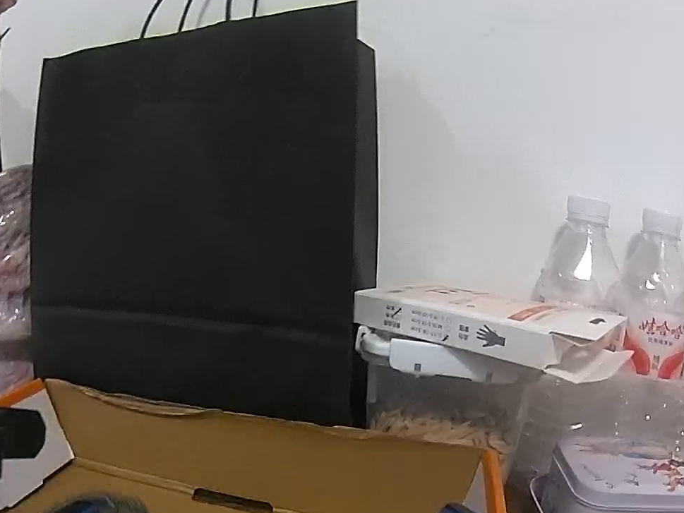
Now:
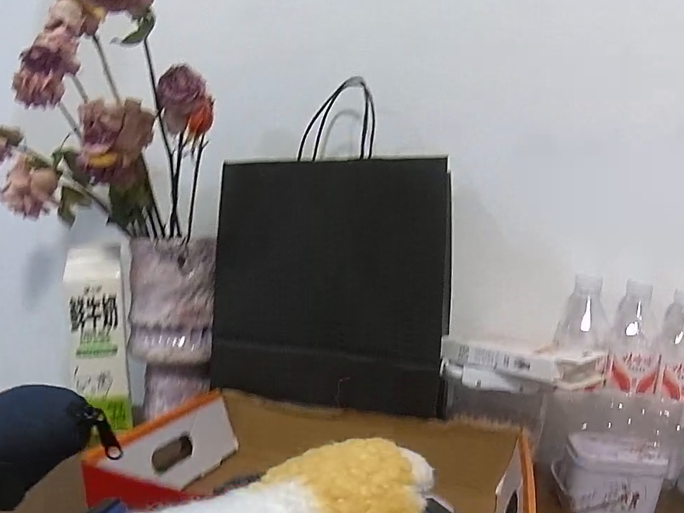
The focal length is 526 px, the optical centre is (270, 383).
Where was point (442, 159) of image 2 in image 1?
[347, 7]
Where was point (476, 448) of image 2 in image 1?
[413, 470]
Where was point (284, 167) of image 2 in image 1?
[118, 51]
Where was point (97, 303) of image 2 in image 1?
out of view
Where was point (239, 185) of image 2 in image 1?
[61, 86]
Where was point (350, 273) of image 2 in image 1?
[207, 195]
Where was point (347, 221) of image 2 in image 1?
[202, 116]
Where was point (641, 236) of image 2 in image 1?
[659, 148]
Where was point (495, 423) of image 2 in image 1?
[445, 427]
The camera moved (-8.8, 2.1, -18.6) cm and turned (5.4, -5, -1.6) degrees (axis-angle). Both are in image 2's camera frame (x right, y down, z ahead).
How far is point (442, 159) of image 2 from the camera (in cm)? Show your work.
In image 1: (347, 7)
Lens distortion: too large to triangulate
Estimated depth ≈ 43.5 cm
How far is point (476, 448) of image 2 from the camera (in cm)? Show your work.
In image 1: (413, 470)
Lens distortion: too large to triangulate
Estimated depth ≈ 48.0 cm
